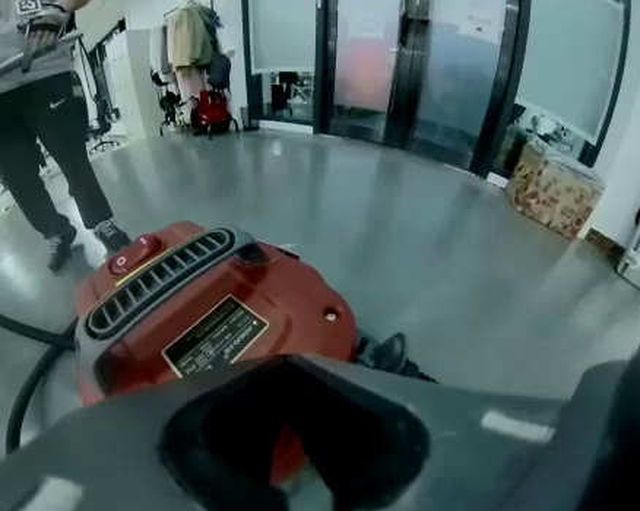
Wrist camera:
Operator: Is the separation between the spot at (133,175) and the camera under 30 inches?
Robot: no
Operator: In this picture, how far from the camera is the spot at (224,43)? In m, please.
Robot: 1.335 meters.
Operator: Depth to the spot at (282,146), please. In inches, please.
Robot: Its depth is about 67.9 inches.
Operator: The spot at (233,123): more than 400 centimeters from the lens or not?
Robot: no
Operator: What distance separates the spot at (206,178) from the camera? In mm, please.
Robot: The depth is 1247 millimeters.
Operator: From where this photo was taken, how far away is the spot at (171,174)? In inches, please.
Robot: The spot at (171,174) sits about 50.7 inches away.
